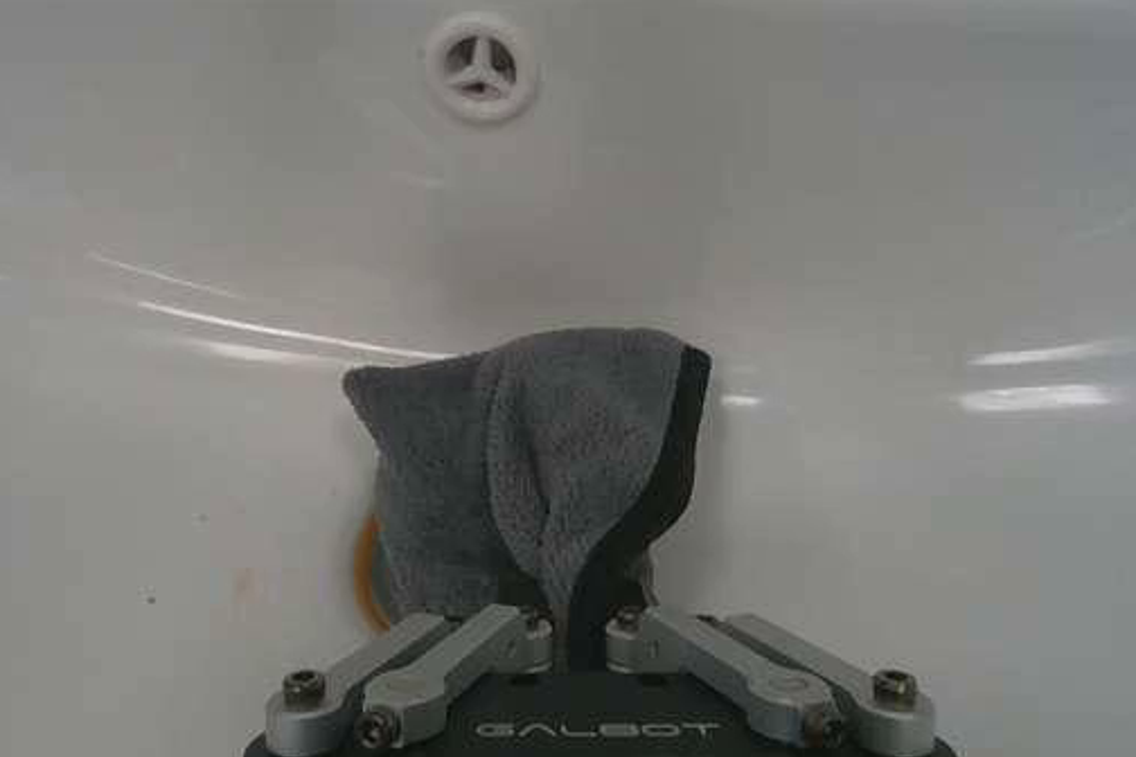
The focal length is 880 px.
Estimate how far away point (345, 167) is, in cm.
24.4
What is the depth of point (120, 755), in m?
0.228
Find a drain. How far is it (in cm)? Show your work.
Pixel: (481, 70)
Edge pixels: (455, 20), (504, 118)
Apparent size = √((504 − 455)² + (118 − 20)²) = 110 px
Real size ≈ 2.7 cm
Distance from the camera = focal length × real size ÷ apparent size = 880 × 2.7 ÷ 110 = 21.6 cm
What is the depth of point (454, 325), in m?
0.271
